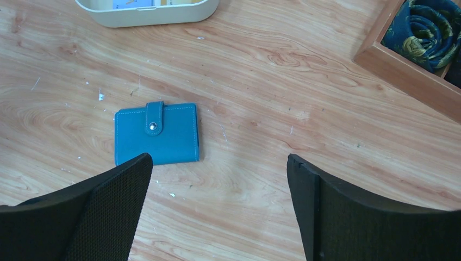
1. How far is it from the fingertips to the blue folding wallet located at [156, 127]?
16.5 centimeters
